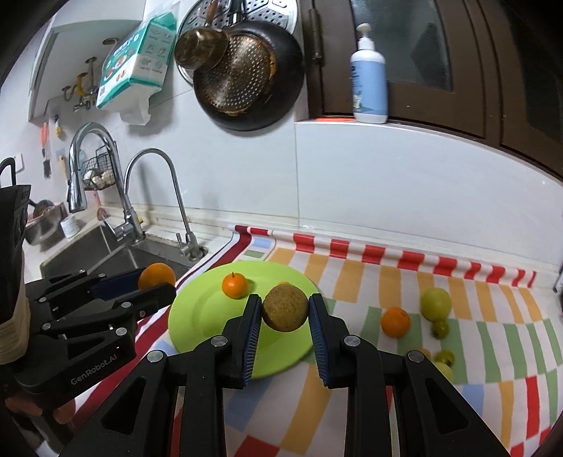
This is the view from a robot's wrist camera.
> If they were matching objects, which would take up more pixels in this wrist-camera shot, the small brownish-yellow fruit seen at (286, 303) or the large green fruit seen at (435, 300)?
The small brownish-yellow fruit.
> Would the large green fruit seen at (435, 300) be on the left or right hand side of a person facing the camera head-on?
Left.
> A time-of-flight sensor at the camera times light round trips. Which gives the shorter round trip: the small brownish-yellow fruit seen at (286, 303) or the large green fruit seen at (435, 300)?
The small brownish-yellow fruit.
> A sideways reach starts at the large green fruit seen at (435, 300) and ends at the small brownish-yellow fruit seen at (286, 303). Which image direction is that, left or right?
Left.
